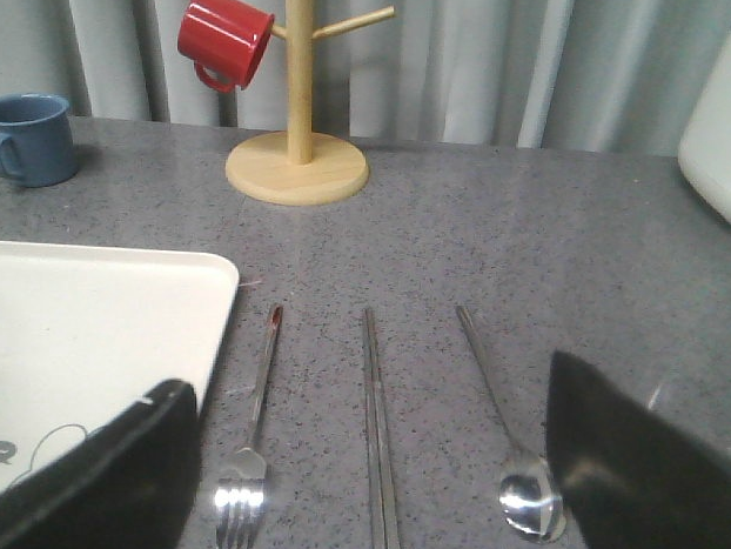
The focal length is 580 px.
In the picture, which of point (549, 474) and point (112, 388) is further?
point (112, 388)

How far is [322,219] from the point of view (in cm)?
54.3

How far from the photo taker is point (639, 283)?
49.2cm

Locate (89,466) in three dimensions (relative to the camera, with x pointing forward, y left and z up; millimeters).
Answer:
(83, 39, -27)

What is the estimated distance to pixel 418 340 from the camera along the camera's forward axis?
42.1 centimetres

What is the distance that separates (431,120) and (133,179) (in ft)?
1.142

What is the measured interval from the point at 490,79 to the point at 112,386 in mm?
515

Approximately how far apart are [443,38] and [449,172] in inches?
5.88

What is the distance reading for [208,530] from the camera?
30.3cm

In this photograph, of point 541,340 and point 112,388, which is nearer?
point 112,388

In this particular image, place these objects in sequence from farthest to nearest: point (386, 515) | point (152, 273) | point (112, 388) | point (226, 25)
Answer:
point (226, 25) → point (152, 273) → point (112, 388) → point (386, 515)

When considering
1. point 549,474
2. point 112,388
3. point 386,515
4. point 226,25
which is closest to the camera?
point 386,515

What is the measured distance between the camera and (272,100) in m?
0.688

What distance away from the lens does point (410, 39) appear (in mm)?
641

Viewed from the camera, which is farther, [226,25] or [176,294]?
[226,25]

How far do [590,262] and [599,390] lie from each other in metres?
0.442

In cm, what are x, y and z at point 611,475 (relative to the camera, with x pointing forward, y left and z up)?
(9.3, -3.9, -3.1)

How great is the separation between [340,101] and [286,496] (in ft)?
1.650

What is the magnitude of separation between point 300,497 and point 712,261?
42.6 centimetres

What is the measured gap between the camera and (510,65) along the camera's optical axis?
2.190 feet

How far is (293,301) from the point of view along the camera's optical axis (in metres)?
0.447

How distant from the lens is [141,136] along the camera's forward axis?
0.656 m

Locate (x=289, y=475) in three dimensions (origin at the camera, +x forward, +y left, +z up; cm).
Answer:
(33.0, 4.3, -11.3)
